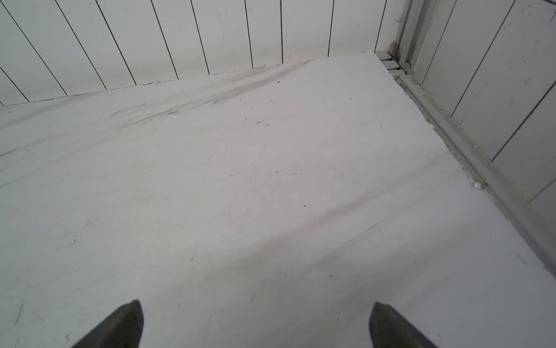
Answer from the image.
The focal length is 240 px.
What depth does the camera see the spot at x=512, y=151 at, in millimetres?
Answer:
256 millimetres.
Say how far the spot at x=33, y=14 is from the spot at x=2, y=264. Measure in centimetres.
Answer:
33.2 centimetres.
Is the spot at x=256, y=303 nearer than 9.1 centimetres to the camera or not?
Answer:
No.
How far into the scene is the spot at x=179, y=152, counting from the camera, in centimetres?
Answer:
27.2 centimetres.
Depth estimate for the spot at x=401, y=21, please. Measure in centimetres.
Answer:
38.7 centimetres.
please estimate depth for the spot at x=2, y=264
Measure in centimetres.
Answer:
18.9 centimetres.
